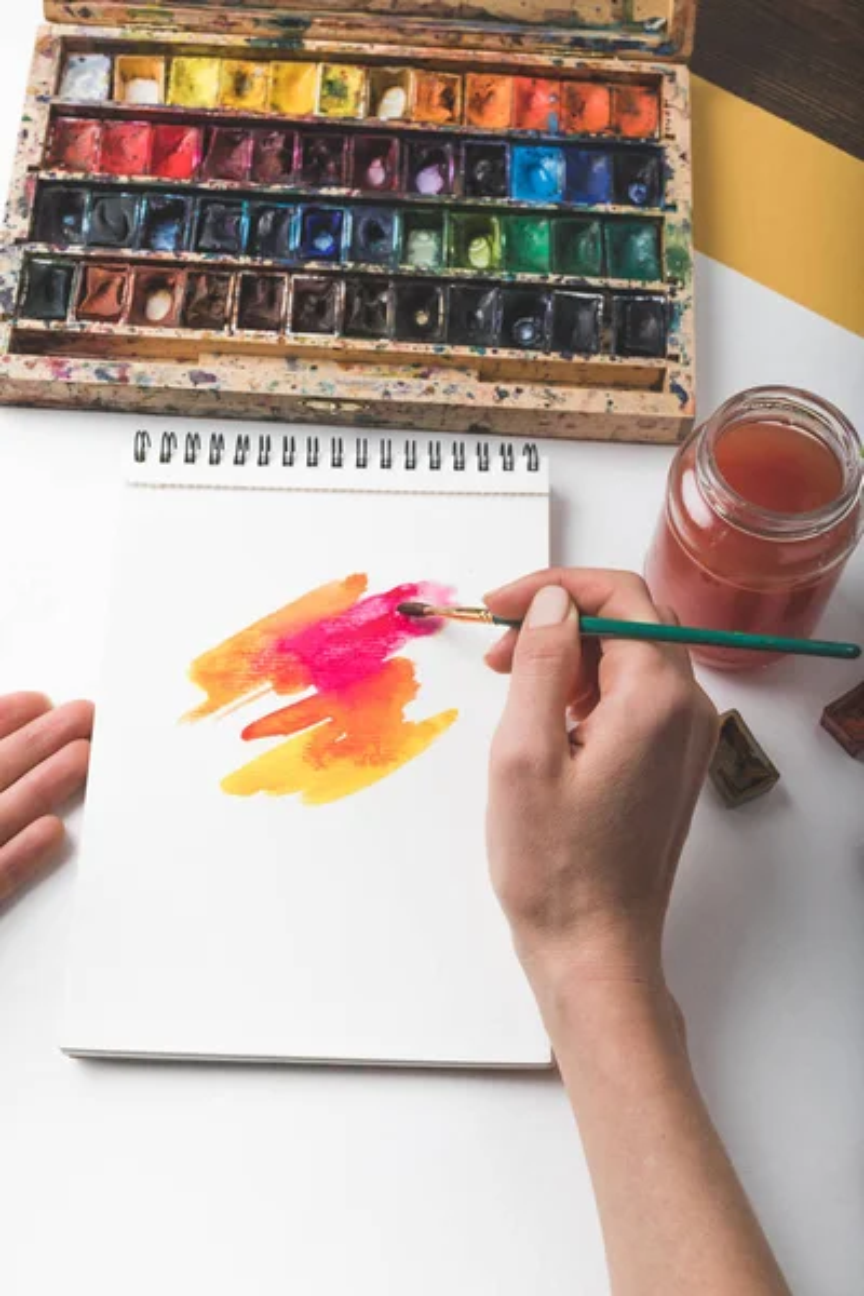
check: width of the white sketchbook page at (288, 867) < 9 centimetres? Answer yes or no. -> No.
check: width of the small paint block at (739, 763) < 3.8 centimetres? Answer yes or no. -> Yes.
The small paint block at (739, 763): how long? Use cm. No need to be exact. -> Measured end to end, the small paint block at (739, 763) is approximately 3 centimetres.
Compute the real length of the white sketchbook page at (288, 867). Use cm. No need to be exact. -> The longest side of the white sketchbook page at (288, 867) is approximately 18 centimetres.
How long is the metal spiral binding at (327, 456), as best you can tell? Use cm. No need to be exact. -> The overall length of the metal spiral binding at (327, 456) works out to 14 centimetres.
